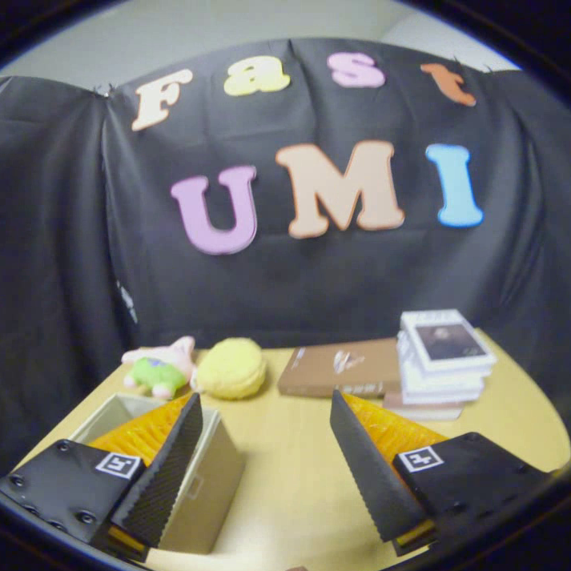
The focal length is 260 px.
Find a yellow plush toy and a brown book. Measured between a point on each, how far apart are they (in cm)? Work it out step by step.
Yellow plush toy: at (227, 377), depth ≈ 51.7 cm
Brown book: at (348, 367), depth ≈ 51.4 cm
Gap in the image plane ≈ 25.2 cm
Depth gap = 51.7 − 51.4 = 0.3 cm
Distance = √(gap in the image plane² + depth gap²) = √(25.2² + 0.3²) = 25.2 cm
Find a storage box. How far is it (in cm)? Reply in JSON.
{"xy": [210, 479], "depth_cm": 23.0}
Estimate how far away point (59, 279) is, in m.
0.668
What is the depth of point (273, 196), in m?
0.781
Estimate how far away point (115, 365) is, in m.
0.890
